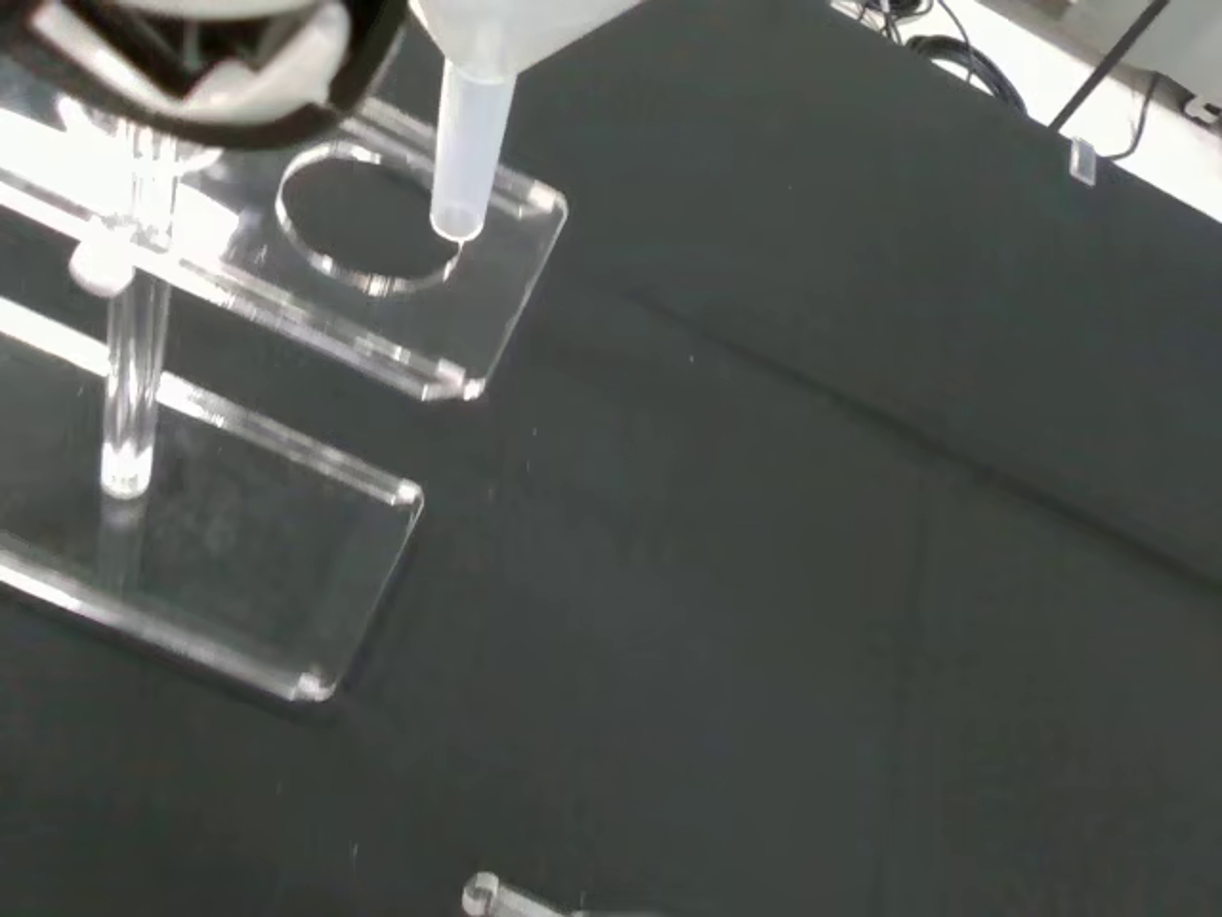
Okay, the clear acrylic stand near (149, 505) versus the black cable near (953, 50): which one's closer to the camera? The clear acrylic stand.
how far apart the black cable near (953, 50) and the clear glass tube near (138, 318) 216 cm.
